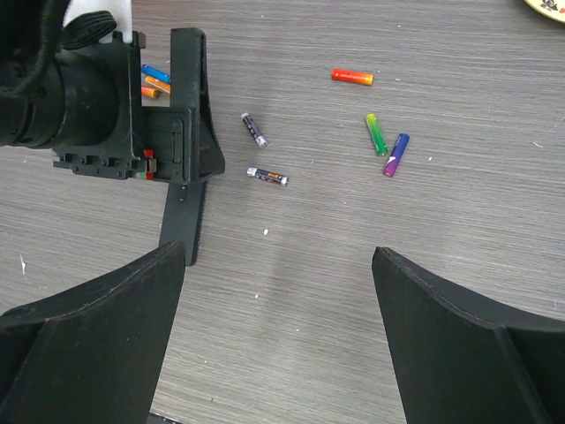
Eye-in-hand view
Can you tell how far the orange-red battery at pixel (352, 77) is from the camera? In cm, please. It's 35.1 centimeters away.
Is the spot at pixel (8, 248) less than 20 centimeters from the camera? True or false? False
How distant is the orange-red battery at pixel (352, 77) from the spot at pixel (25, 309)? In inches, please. Roughly 13.5 inches in a straight line.
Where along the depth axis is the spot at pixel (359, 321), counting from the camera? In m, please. Approximately 0.308 meters.
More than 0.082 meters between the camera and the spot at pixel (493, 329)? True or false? False
